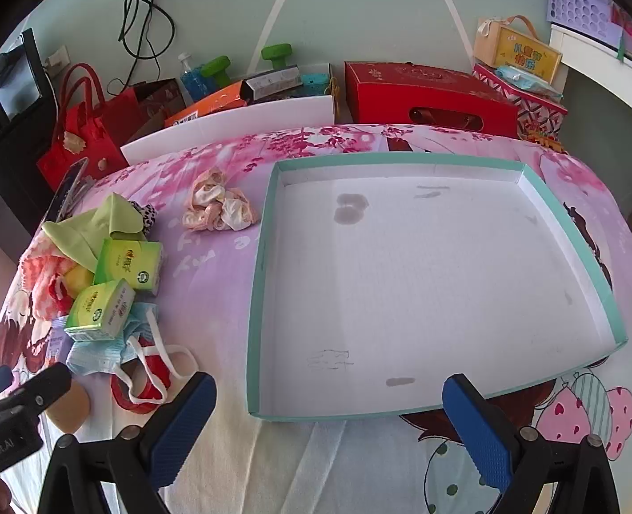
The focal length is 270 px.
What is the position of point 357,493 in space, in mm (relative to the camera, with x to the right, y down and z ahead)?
(23, 133, 111)

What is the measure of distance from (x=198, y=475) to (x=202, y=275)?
0.160 meters

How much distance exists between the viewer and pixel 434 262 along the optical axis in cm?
20.4

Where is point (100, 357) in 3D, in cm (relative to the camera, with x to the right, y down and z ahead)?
(-18.1, 7.4, 16.2)

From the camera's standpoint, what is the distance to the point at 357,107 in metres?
0.435

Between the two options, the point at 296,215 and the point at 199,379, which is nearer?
the point at 199,379

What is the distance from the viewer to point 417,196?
256mm

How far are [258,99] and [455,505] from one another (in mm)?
534

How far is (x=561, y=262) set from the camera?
18.9cm

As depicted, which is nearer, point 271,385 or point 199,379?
point 199,379

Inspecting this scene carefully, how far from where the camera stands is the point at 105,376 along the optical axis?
16.8 centimetres

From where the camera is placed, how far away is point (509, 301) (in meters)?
0.174

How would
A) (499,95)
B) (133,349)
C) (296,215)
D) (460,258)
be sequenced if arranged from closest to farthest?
1. (133,349)
2. (460,258)
3. (296,215)
4. (499,95)

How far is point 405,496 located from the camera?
106mm

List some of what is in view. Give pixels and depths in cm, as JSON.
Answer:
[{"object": "teal-edged tray", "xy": [258, 292], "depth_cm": 18.1}]

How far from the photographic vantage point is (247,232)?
0.249 metres

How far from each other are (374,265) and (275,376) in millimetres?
110

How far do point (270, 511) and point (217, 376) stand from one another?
0.318 feet
